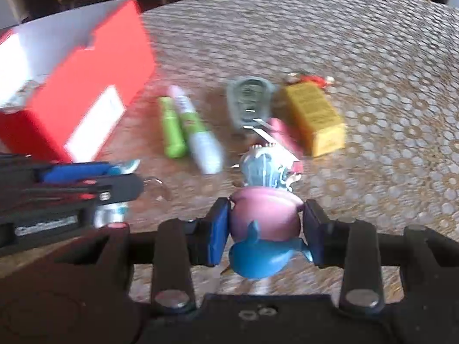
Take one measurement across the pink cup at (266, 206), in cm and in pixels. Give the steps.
Physical size ≈ 2.2 cm
Endpoints: (266, 186), (266, 239)
Apparent size = 239 - 186 = 53 px
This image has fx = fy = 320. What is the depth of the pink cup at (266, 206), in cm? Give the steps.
Depth = focal length · physical size / apparent size = 320 · 2.2 / 53 = 13.3 cm
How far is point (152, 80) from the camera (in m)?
0.406
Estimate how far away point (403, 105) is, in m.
0.324
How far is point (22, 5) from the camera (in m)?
2.114
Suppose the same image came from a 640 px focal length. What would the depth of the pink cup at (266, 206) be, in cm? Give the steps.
Depth = focal length · physical size / apparent size = 640 · 2.2 / 53 = 26.6 cm
